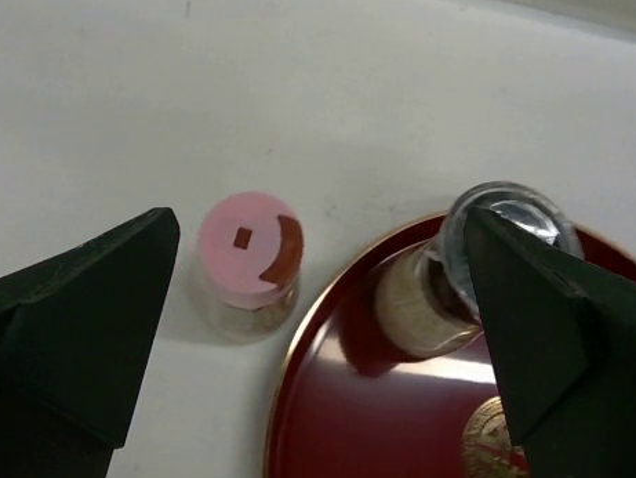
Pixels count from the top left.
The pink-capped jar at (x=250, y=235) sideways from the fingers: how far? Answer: 1.3in left to line up with the pink-capped jar at (x=250, y=235).
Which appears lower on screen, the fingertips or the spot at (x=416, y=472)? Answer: In the photo, the spot at (x=416, y=472) appears lower than the fingertips.
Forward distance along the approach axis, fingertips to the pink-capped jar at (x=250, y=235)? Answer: I'd say 1.7in.
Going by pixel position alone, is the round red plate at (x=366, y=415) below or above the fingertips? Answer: The round red plate at (x=366, y=415) appears below the fingertips in the image.
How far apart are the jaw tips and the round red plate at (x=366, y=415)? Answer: Looks like 8.2in.
